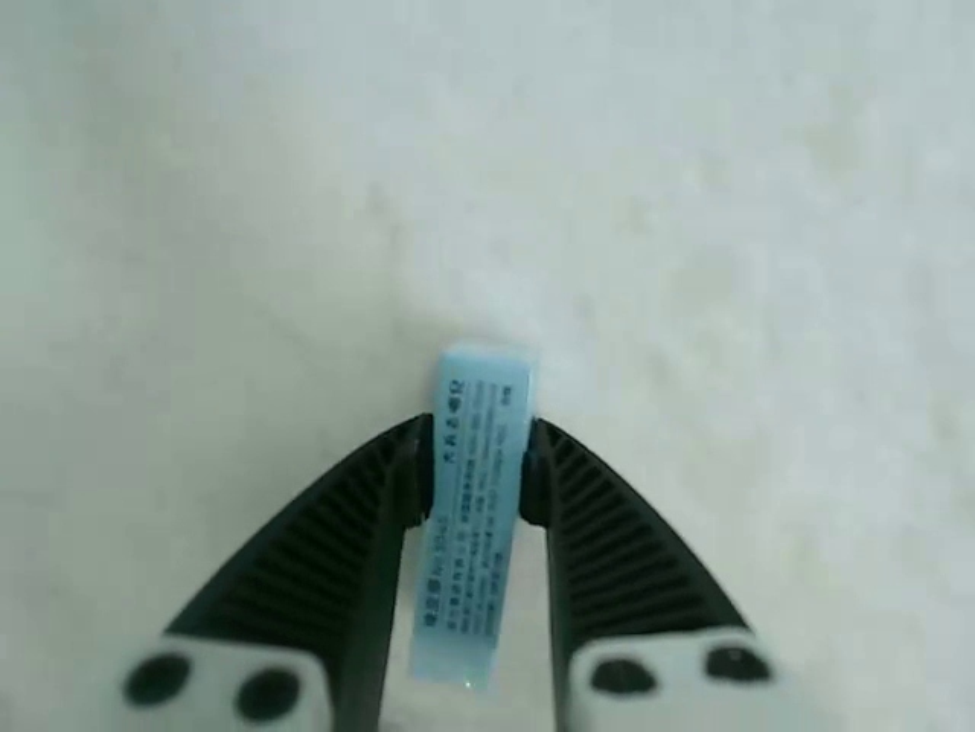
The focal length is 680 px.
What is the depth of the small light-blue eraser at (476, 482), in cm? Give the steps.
Real size ≈ 6.8 cm
Endpoints: (458, 683), (488, 350)
Size in pixels = √((488 − 458)² + (683 − 350)²) = 334 px
Distance from the camera = focal length × real size / size in pixels = 680 × 6.8 / 334 = 13.8 cm
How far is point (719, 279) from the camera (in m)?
0.14
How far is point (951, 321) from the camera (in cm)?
13.9
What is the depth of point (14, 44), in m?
0.14
